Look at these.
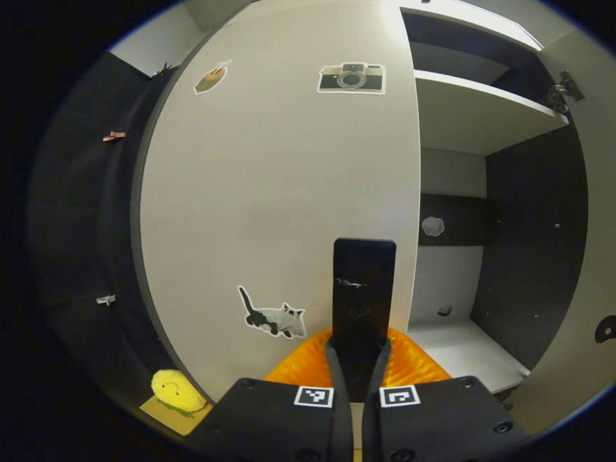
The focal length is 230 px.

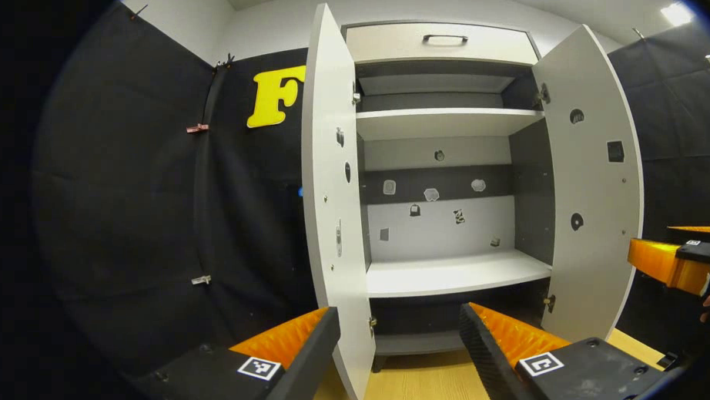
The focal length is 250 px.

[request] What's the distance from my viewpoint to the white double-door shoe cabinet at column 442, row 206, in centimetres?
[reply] 75.4 centimeters
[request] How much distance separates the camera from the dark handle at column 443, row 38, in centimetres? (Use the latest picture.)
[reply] 46.2 centimeters
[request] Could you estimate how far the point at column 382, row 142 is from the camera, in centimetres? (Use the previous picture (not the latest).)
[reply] 13.1 centimeters
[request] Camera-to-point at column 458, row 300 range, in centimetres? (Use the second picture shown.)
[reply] 71.9 centimeters
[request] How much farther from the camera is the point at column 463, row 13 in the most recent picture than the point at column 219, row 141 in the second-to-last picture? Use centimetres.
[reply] 65.6 centimeters
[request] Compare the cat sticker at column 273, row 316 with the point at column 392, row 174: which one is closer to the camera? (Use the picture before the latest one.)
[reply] The point at column 392, row 174
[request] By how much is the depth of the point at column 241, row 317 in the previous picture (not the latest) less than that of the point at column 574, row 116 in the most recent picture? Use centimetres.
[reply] 15.0 centimeters
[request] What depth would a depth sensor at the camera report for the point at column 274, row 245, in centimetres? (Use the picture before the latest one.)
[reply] 15.3 centimeters
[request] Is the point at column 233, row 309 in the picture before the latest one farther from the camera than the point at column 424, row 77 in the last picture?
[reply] No
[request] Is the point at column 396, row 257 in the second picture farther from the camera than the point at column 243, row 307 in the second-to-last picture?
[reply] Yes
